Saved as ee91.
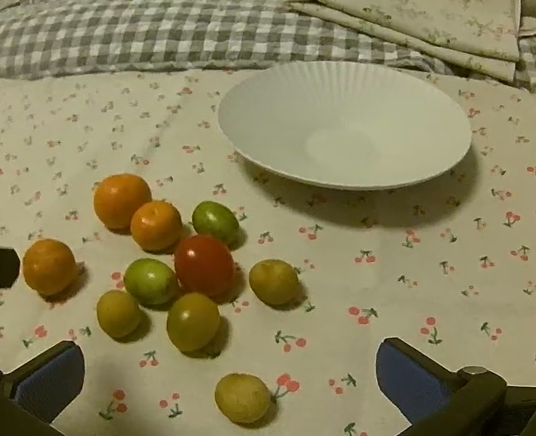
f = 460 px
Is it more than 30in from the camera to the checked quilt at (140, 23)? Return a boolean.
False
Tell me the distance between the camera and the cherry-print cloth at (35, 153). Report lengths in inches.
Roughly 16.4in
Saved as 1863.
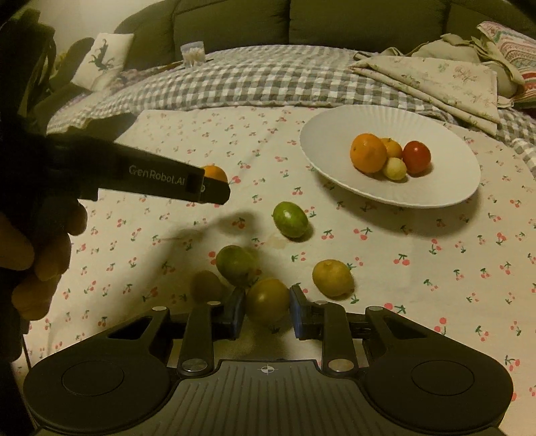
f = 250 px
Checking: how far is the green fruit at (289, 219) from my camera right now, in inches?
Roughly 8.2in
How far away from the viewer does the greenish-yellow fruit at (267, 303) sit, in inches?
Roughly 5.0in
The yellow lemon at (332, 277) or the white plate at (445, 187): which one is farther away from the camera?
The white plate
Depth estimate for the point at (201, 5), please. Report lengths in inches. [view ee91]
Roughly 22.3in
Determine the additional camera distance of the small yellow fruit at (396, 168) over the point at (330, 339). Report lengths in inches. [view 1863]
Roughly 6.5in
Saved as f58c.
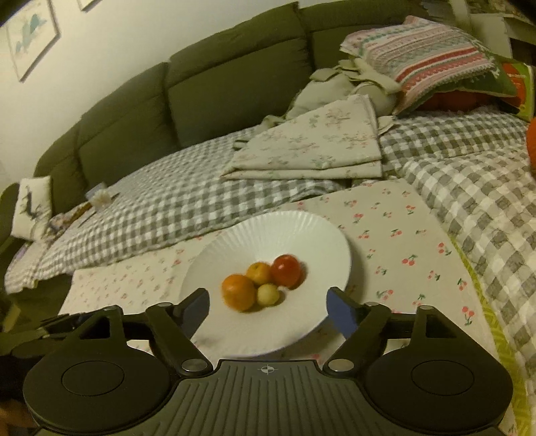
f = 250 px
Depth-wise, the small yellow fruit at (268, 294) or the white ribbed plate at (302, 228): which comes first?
The small yellow fruit
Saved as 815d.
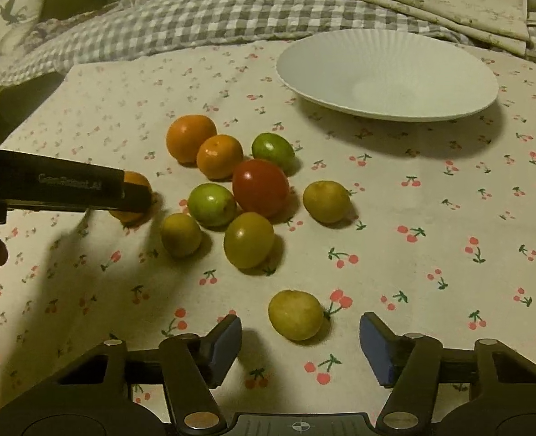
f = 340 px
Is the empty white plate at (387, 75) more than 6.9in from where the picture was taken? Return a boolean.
True
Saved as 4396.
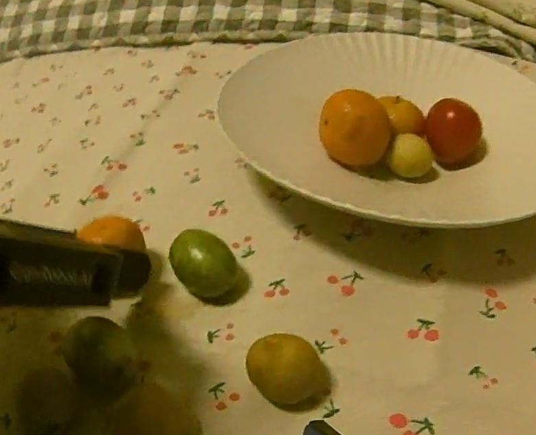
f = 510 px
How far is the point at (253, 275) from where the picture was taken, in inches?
Roughly 9.4in
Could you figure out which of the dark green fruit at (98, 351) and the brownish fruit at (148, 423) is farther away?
The dark green fruit
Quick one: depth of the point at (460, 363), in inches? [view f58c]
Roughly 1.8in
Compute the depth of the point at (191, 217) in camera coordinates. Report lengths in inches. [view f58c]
Roughly 18.0in
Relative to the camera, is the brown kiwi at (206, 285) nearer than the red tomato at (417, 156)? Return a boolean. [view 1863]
True
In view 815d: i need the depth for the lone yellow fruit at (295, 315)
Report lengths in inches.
Roughly 6.0in
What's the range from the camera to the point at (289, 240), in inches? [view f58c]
Roughly 13.1in
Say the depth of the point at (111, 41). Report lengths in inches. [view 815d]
Roughly 20.2in
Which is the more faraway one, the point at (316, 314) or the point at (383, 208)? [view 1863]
The point at (383, 208)
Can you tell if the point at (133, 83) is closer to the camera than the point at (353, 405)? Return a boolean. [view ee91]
False
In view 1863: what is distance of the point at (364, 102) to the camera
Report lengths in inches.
Roughly 13.9in
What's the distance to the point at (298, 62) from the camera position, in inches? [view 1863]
Roughly 17.5in
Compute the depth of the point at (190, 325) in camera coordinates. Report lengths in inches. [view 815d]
Roughly 7.0in
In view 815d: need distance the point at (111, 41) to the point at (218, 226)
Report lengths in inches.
Roughly 20.1in
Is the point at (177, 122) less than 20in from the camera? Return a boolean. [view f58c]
False
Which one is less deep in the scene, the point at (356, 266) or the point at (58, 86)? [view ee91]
The point at (356, 266)
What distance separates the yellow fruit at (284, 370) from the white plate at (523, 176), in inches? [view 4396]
Roughly 6.8in
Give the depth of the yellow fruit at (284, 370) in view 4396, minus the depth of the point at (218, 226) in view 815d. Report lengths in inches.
-1.5in
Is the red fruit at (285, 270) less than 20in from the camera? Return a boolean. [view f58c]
True
